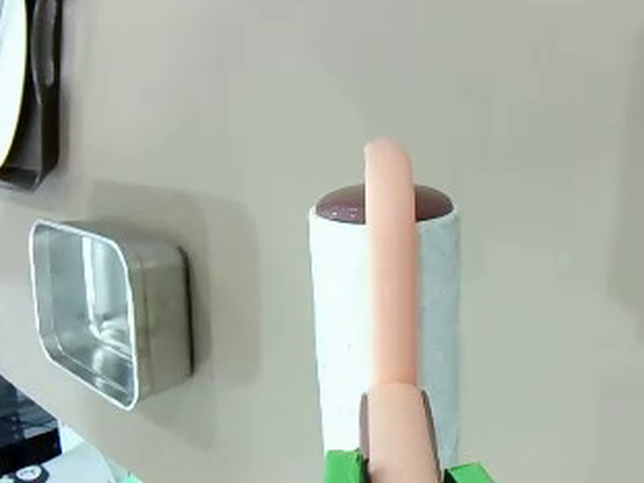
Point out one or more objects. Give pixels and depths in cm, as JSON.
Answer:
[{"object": "roller", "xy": [387, 325], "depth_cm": 17.4}]

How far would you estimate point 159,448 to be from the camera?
62.2 centimetres

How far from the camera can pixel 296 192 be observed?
45.3 cm

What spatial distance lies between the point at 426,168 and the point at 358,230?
199 mm

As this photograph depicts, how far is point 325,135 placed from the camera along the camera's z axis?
0.430 meters

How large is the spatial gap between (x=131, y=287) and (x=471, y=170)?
25.5 centimetres

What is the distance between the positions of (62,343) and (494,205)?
44.6 cm

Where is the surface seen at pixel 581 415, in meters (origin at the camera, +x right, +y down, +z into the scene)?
(0.121, 0.081, 0.328)

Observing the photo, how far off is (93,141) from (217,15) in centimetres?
20.5

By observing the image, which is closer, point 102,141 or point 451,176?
point 451,176

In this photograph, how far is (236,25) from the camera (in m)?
0.479

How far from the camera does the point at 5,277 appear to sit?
0.854m

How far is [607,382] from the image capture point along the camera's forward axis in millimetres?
317

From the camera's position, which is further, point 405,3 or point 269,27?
point 269,27

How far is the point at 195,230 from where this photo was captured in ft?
1.761

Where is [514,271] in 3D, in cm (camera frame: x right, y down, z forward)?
(9.2, 1.4, 34.7)

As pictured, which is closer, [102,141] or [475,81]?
[475,81]

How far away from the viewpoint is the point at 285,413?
1.594 feet
